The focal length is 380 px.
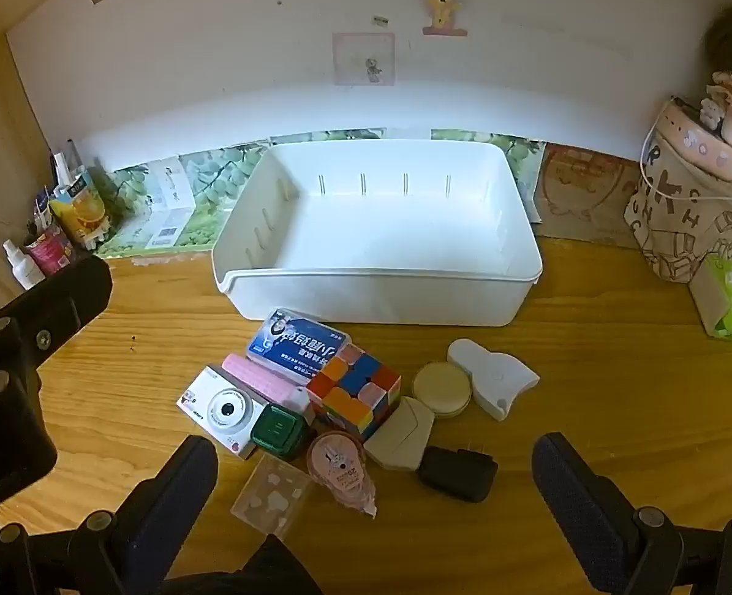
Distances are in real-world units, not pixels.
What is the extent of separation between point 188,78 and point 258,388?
1.332 feet

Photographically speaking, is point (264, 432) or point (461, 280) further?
point (461, 280)

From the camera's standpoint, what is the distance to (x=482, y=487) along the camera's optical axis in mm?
256

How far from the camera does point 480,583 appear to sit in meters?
0.220

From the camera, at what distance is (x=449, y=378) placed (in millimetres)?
324

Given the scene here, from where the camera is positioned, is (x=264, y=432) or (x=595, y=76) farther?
(x=595, y=76)

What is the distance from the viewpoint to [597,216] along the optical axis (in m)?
0.486

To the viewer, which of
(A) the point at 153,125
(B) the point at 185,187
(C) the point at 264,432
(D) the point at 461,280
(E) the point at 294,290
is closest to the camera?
(C) the point at 264,432

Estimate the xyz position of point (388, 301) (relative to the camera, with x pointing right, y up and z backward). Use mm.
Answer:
(21, -4, -346)

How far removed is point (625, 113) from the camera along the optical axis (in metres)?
0.374

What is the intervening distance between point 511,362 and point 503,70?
339 millimetres

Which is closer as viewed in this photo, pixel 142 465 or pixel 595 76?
pixel 142 465

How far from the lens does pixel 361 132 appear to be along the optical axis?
46.3 centimetres

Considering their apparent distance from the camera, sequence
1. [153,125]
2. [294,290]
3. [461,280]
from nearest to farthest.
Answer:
[461,280] → [294,290] → [153,125]

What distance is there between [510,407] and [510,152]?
0.337m

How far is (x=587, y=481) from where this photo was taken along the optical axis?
2.85 inches

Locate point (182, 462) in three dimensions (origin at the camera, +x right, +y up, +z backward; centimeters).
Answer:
(-4.9, -4.3, -8.5)

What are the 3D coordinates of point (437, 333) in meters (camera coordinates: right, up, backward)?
(0.071, -0.036, -0.375)

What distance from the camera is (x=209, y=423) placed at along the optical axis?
0.303 meters

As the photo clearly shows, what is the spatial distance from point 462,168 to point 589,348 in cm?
28.4

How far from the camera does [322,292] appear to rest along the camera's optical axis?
345mm

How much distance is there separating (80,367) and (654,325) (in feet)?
2.354

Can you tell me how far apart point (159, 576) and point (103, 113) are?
61.7 cm
